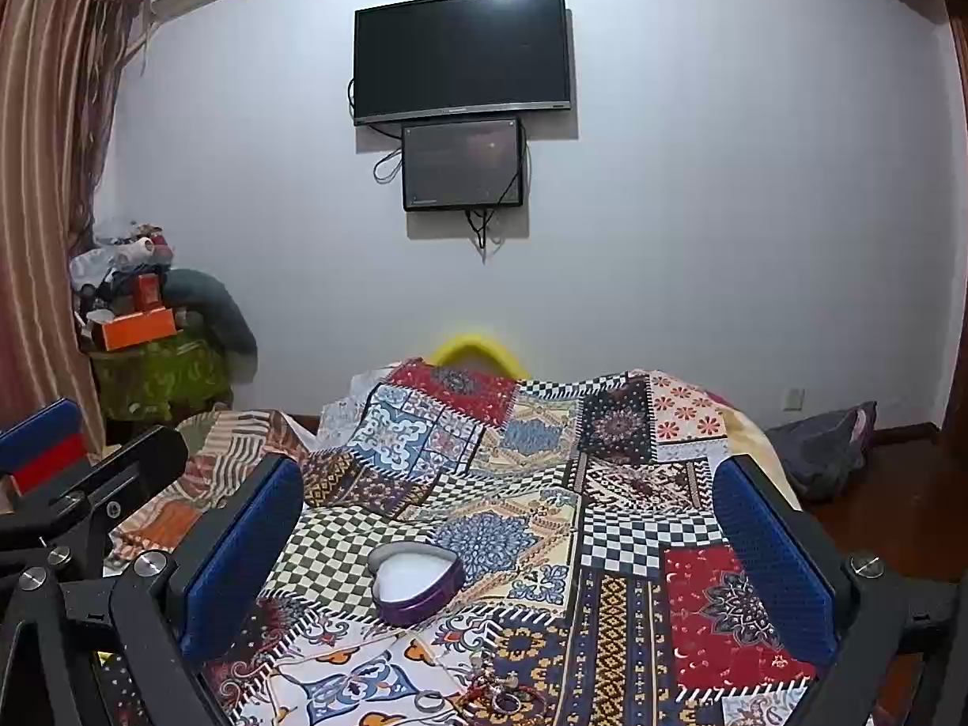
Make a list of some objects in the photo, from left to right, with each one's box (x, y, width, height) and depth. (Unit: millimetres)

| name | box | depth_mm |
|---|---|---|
| orange box | [101, 308, 75, 43] | 1301 |
| small black monitor | [402, 118, 122, 93] | 1491 |
| yellow chair | [427, 333, 103, 47] | 1653 |
| gray plastic bag | [766, 402, 110, 100] | 1338 |

